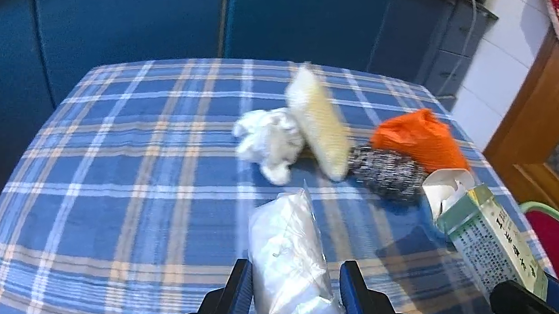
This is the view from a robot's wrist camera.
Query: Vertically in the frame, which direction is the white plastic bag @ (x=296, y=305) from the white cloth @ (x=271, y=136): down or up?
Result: down
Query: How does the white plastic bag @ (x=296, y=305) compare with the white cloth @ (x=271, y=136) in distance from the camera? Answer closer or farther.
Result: closer
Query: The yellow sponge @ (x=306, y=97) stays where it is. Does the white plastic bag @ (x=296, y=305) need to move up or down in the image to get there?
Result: up
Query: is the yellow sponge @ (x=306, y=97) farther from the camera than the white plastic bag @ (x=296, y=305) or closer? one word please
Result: farther
